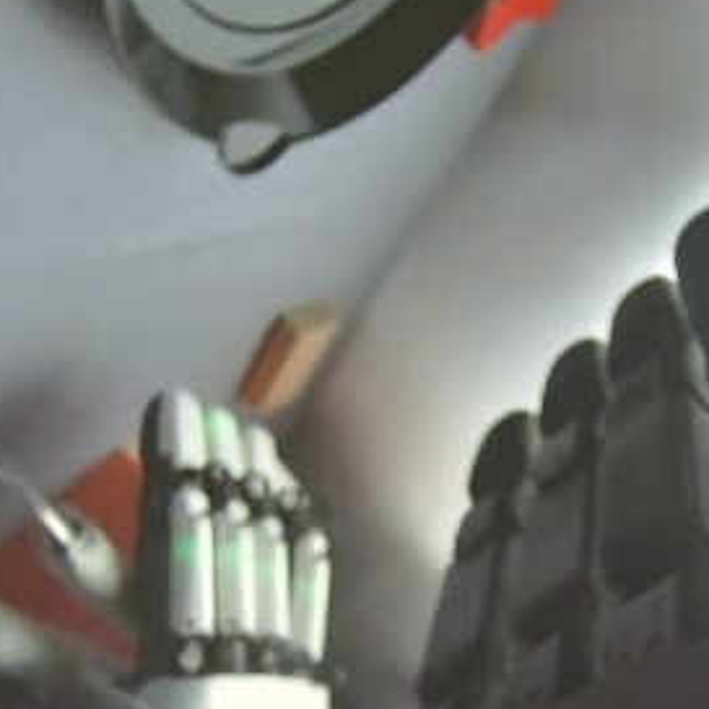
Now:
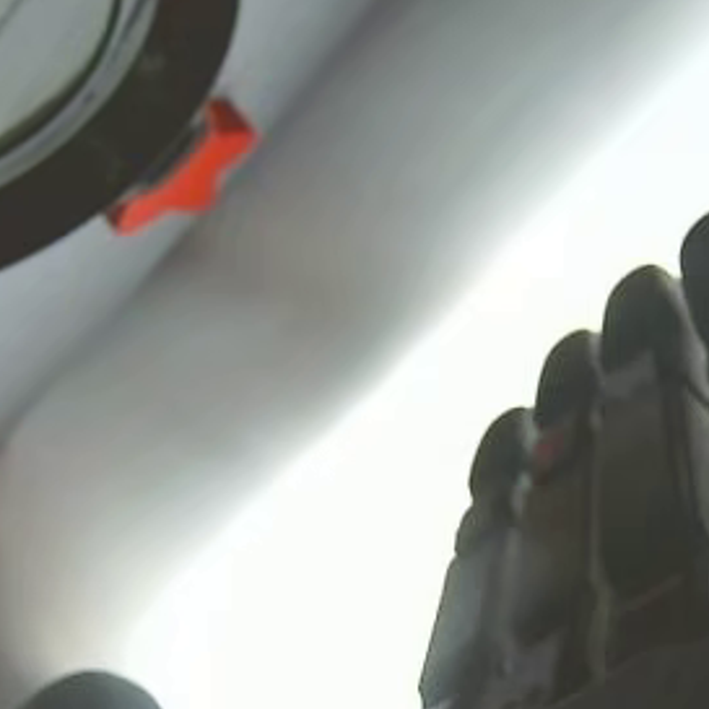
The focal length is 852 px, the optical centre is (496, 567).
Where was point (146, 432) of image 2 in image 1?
[492, 279]
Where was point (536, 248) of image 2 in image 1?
out of view
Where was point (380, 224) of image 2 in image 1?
out of view
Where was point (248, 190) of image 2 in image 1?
out of view
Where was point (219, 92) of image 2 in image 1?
out of view
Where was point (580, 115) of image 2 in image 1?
out of view
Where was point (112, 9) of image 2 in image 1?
out of view
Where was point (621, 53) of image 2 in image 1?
out of view
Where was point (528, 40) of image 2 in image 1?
out of view
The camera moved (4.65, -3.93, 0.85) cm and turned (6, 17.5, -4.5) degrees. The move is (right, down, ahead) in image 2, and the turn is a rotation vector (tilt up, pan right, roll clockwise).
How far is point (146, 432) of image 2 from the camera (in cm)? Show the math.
Same point in image 1: (492, 279)
Lens distortion: small
Corrected for the turn = (492, 279) rotated by (-6, -17.5, 4.5) degrees = (247, 356)
Disparity in x = 247 − 146 = 101 px
Pixels from centre = 247 − 496 = -249 px
Depth = (focal length × move right − pixels from centre × move ahead) / disparity = (852 × 4.65 − (-249) × 0.85) / 101 = (3961.8 − (-211.65)) / 101 = 4173.45 / 101 = 41.3 cm
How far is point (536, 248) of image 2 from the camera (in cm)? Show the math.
Same point in image 1: out of view, so can't triangulate
Estimated depth ≈ 35.5 cm
